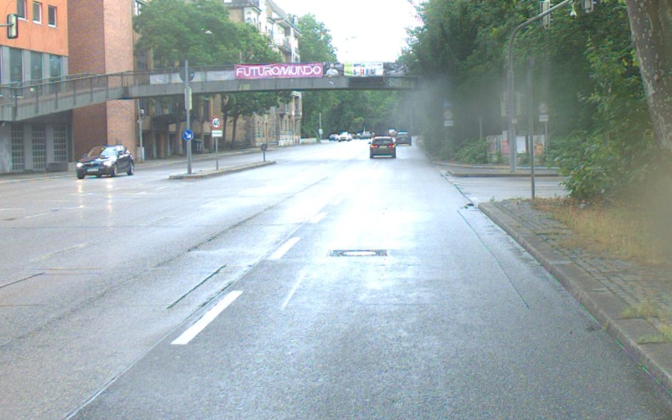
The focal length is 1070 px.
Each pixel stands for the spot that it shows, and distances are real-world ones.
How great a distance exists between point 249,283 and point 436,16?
60.3 m

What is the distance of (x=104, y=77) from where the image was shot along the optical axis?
78.5 m

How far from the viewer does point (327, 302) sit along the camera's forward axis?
10133 mm

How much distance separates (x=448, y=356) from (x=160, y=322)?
9.52ft

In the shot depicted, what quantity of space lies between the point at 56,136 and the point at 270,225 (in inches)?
2159

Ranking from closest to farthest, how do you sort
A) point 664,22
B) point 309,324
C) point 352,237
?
point 309,324 → point 352,237 → point 664,22

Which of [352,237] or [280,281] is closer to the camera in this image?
[280,281]

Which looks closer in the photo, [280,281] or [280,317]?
[280,317]

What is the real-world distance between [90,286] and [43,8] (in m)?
61.5

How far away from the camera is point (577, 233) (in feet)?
46.4

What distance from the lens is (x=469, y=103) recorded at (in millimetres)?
61459

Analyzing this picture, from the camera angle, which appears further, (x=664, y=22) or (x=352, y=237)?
(x=664, y=22)

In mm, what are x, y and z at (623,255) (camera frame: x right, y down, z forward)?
(3325, 506, 12284)

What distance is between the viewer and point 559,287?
10.9 metres

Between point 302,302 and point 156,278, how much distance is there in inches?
110

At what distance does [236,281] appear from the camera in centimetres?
1185

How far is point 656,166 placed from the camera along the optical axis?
2183 centimetres

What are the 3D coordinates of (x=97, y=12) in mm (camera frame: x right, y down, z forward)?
(-17186, -13618, 78136)

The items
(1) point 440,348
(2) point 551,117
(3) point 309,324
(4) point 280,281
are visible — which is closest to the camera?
(1) point 440,348

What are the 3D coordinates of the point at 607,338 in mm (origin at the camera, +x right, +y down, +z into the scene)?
(2122, 959, 8358)

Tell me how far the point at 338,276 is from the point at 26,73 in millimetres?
59147

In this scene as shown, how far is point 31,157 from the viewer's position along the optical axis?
2674 inches

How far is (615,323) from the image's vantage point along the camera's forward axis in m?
8.59
